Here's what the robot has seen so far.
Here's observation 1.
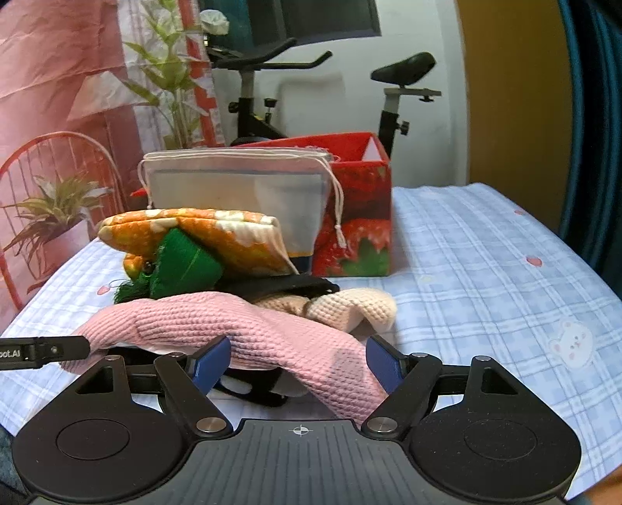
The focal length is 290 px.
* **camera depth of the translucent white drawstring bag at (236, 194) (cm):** 22.1
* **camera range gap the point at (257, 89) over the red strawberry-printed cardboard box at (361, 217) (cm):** 99.2
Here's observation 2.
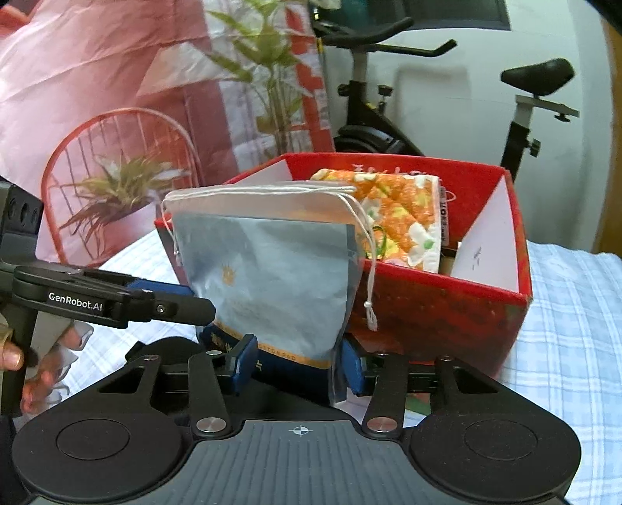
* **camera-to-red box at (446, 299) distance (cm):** 12.4
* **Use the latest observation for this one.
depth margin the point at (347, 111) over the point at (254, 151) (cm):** 18.5
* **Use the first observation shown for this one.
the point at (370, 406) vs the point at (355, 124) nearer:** point at (370, 406)
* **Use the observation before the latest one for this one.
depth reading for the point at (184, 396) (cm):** 6.6
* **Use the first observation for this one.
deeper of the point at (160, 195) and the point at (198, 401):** point at (160, 195)
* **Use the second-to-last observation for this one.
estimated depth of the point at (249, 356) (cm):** 15.2
